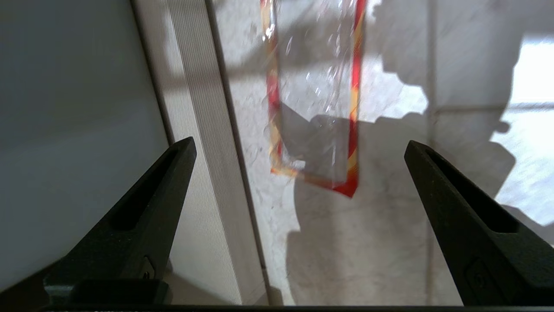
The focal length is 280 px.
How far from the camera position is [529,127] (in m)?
0.12

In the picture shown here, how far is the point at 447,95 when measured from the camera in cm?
13.6

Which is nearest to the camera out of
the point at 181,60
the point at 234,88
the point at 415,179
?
the point at 415,179

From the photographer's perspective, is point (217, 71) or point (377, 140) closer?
point (377, 140)

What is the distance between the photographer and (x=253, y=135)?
21.4 centimetres

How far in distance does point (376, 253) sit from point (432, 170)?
10.3 cm

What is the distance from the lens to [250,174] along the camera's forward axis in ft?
0.75

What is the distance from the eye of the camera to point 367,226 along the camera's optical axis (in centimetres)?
18.2

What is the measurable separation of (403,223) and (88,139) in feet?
0.64

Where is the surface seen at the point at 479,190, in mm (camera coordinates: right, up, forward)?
(65, -10, 89)

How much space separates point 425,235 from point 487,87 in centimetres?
8.6

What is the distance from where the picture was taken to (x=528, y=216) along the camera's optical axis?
0.13 meters

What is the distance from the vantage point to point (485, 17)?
0.12 m

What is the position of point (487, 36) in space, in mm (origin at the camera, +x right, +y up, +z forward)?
(92, 54, 121)

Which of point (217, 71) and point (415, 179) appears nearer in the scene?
point (415, 179)

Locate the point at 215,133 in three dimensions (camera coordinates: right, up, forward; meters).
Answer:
(-0.045, 0.020, 0.208)

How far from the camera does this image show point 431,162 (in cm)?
10.3

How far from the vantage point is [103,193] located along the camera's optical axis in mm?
175

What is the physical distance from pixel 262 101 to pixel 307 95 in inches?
1.47

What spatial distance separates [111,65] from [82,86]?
2.3 cm

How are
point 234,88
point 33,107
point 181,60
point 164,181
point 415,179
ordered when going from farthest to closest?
1. point 234,88
2. point 181,60
3. point 33,107
4. point 415,179
5. point 164,181

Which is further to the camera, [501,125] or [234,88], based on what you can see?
[234,88]

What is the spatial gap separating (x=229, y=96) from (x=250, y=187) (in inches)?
2.94
